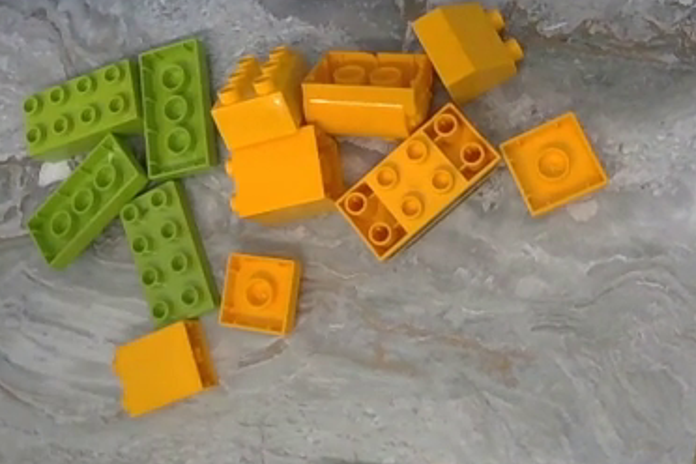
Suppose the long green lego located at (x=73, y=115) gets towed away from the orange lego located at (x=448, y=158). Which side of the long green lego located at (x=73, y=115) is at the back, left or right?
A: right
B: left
A
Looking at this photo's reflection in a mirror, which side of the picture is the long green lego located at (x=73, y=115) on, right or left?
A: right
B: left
A
